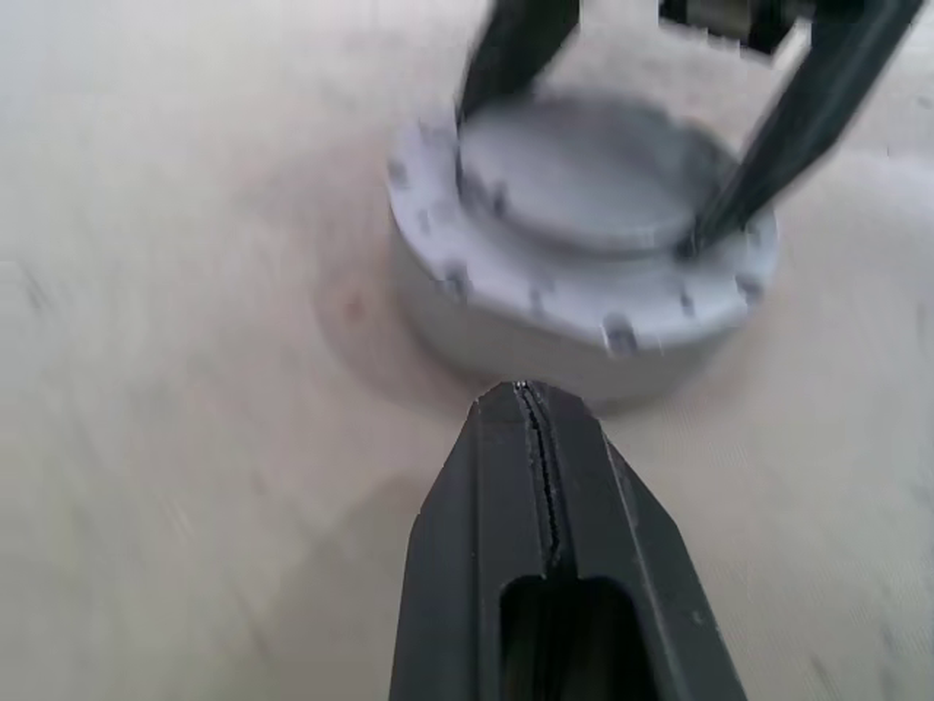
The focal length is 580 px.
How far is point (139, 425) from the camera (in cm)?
13.3
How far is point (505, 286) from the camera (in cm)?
12.7
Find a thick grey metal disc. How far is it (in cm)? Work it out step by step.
Location: (601, 175)
Opposite edges: (460, 138), (705, 200)
Apparent size = √((705 - 460)² + (200 - 138)²) = 253 px
Physical size ≈ 6.3 cm
Depth = focal length · physical size / apparent size = 580 · 6.3 / 253 = 14.4 cm
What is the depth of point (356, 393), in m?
0.145
